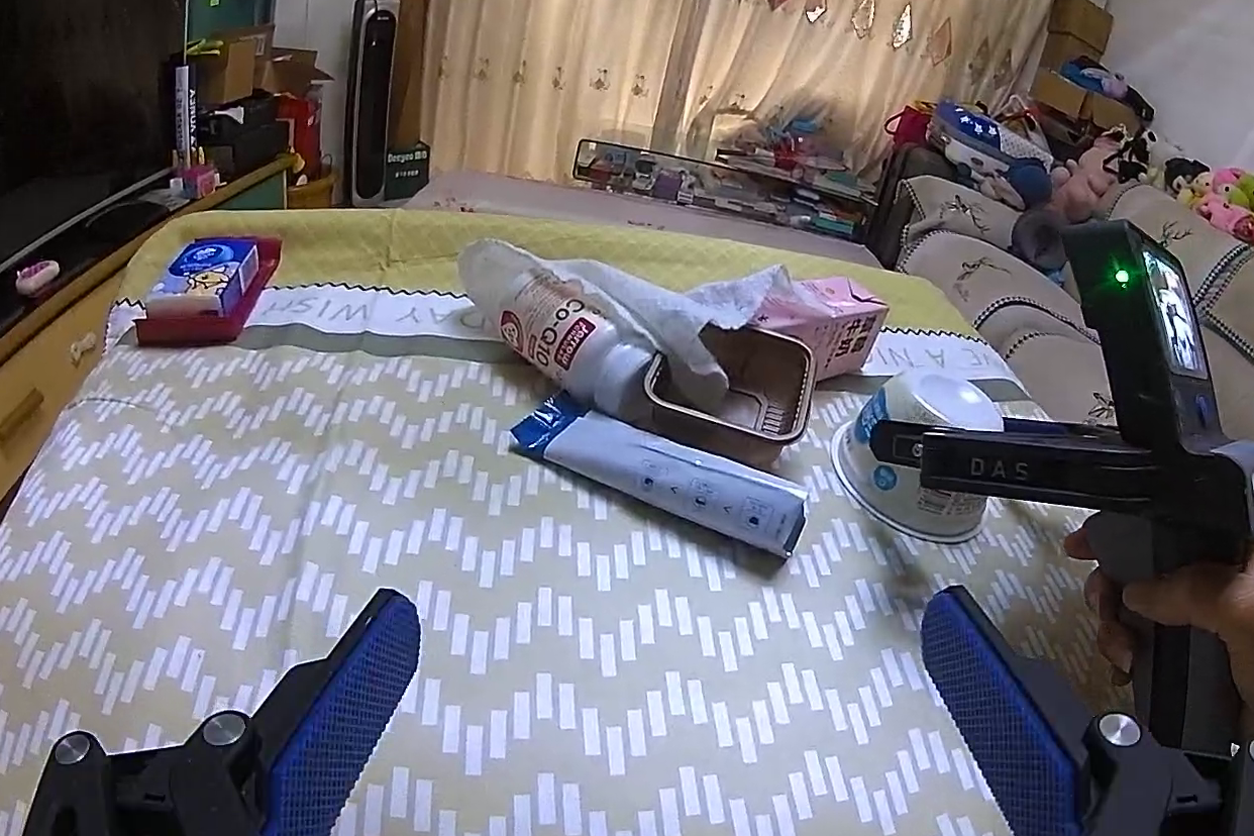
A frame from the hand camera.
Input: The blue-white tube is how far from the camera (cm)?
Output: 25.1 centimetres
Input: Tell me the width of the blue-white tube in the real world. [cm]
Output: 2.8 centimetres
Input: What's the depth of the bottle in this frame (cm)?
Output: 28.9 centimetres
